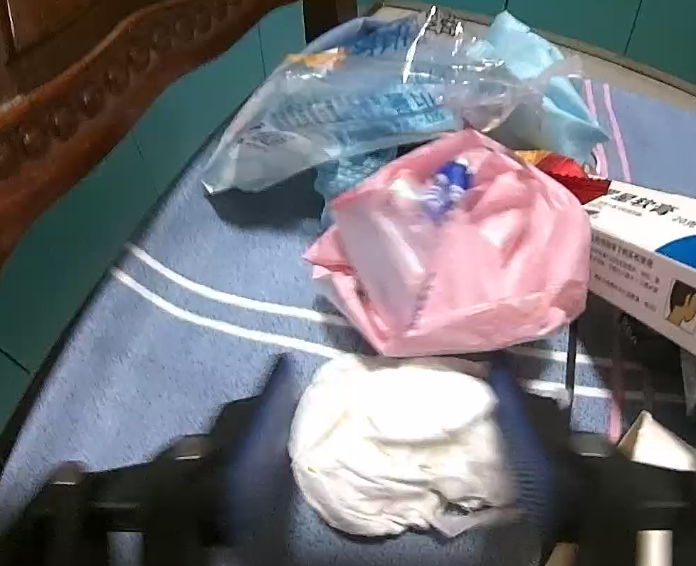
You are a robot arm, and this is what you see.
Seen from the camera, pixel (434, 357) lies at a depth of 110 mm.
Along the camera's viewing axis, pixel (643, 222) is 122 mm out.
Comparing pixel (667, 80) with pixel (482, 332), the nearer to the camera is pixel (482, 332).
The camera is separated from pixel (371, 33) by 153 mm.
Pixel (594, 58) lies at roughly 1132 mm from the camera.
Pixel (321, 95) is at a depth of 151 mm.
